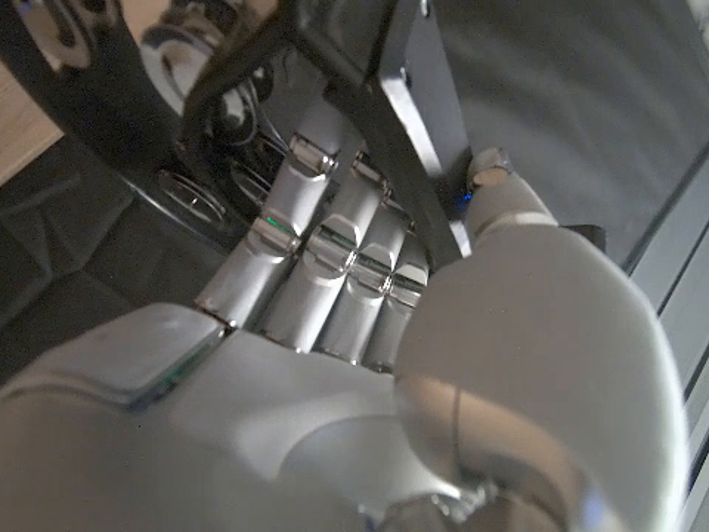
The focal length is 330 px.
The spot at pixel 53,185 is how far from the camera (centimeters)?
Its depth is about 41.8 centimeters.
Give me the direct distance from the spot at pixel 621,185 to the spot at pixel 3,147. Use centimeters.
approx 100.3 centimeters
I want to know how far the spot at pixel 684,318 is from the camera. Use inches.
Somewhere near 46.0 inches.
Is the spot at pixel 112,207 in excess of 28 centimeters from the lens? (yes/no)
Yes
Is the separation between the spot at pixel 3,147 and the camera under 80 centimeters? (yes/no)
Yes
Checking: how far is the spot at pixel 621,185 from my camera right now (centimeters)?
I'd say 69.7 centimeters.
